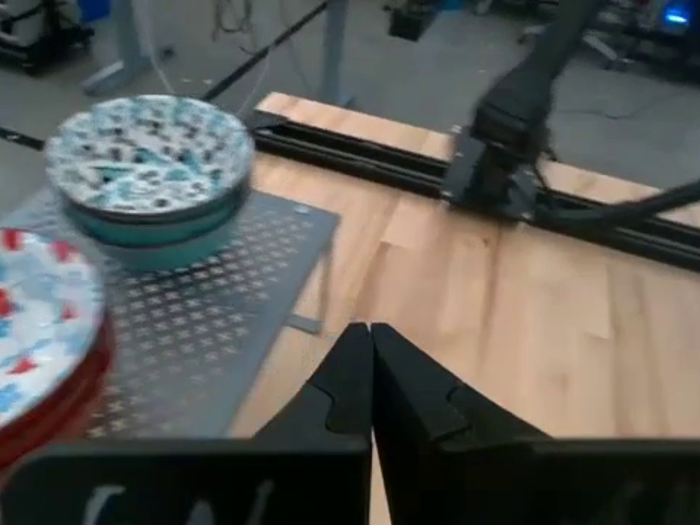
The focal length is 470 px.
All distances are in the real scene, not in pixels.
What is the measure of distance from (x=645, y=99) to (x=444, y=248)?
333.7 centimetres

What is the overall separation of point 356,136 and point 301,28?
2884mm

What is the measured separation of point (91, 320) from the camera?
0.199 meters

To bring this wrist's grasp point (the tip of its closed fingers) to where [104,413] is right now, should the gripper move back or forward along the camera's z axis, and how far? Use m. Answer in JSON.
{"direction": "forward", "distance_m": 0.138}

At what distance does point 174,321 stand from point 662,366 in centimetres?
50.2

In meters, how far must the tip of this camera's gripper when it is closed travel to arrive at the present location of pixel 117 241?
0.209

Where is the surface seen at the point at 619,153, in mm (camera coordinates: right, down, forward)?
(1475, -597, 2651)

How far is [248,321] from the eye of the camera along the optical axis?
0.303 metres

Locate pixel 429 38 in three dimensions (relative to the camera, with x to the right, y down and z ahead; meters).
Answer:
(0.576, -1.635, 3.478)

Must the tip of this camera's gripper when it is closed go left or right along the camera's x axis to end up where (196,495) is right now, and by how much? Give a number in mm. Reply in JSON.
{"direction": "left", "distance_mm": 16}

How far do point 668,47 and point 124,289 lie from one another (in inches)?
175.30

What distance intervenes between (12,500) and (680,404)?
1.920ft

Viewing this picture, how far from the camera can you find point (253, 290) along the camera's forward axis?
32.2cm

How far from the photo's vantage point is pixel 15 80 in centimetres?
243.1

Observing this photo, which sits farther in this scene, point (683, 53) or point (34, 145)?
point (683, 53)

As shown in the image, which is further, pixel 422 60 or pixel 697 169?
pixel 422 60

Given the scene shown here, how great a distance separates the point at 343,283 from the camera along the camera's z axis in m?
0.551

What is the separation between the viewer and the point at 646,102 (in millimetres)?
3178

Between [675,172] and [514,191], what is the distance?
2.476 m

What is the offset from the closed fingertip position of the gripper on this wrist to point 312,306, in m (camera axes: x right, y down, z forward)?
(-0.047, 0.029, 0.410)

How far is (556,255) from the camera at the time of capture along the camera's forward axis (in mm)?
625

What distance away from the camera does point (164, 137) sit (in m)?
0.333

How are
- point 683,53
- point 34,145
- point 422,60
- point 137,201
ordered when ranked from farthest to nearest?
point 683,53 → point 422,60 → point 34,145 → point 137,201

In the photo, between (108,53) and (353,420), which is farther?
(108,53)

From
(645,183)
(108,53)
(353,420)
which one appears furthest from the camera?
(108,53)

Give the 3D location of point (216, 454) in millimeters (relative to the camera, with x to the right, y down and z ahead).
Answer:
(-10, 14, 34)

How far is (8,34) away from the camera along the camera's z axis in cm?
236.9
